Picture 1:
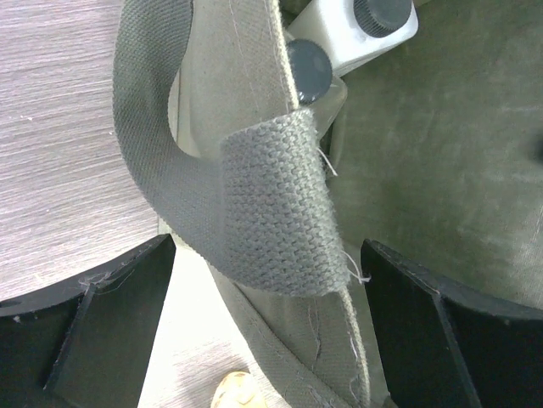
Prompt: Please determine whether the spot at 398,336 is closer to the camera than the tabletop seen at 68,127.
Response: Yes.

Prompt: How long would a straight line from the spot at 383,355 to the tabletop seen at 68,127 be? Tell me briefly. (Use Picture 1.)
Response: Approximately 31.8 cm.

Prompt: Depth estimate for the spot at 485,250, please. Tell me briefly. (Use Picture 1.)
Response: 22.5 cm, roughly.

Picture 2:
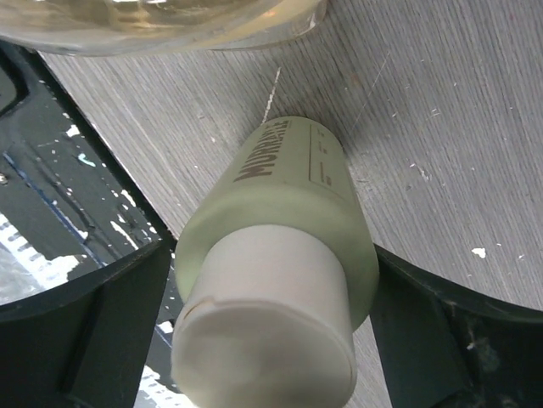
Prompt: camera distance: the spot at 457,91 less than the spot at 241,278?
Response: No.

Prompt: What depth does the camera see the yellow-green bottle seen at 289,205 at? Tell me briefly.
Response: Around 9.9 cm.

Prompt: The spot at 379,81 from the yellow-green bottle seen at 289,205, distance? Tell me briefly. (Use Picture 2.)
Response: Looks like 13.1 cm.

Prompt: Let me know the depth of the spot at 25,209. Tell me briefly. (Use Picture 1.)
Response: Estimated at 29.5 cm.

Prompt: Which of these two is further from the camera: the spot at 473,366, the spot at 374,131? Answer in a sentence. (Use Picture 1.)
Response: It would be the spot at 374,131.

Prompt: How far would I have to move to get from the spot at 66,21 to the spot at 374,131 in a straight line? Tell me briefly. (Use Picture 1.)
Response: 30.5 cm or so.

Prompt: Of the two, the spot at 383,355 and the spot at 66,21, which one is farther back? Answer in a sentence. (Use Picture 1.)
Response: The farther one is the spot at 66,21.

